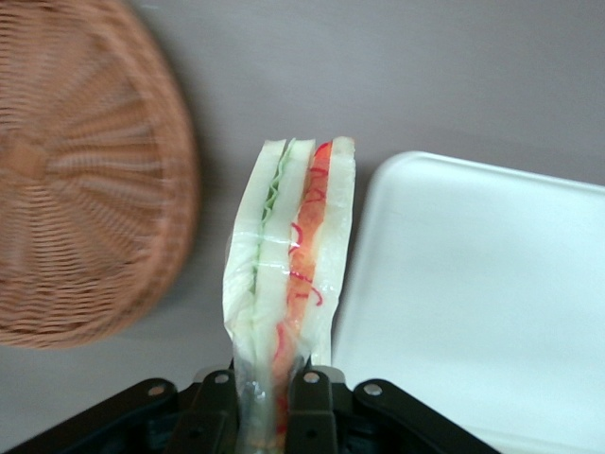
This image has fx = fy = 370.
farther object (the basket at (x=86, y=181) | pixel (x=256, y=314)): the basket at (x=86, y=181)
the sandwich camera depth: 13 centimetres
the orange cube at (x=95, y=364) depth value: not in the image
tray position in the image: (x=473, y=303)
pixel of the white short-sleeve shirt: white short-sleeve shirt not visible
